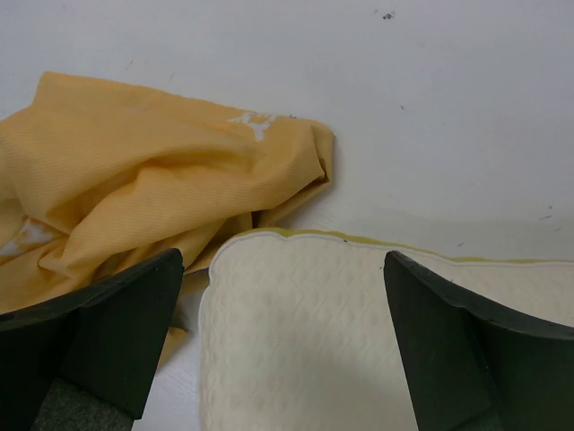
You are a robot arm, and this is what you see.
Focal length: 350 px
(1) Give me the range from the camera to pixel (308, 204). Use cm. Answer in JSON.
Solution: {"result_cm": 36.1}
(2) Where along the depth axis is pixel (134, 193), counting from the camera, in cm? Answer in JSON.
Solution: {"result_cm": 27.7}
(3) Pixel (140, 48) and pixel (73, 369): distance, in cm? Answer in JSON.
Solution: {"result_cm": 46.0}
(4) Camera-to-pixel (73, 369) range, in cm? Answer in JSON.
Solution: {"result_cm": 7.8}
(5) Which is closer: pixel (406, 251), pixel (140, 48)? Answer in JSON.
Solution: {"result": "pixel (406, 251)"}
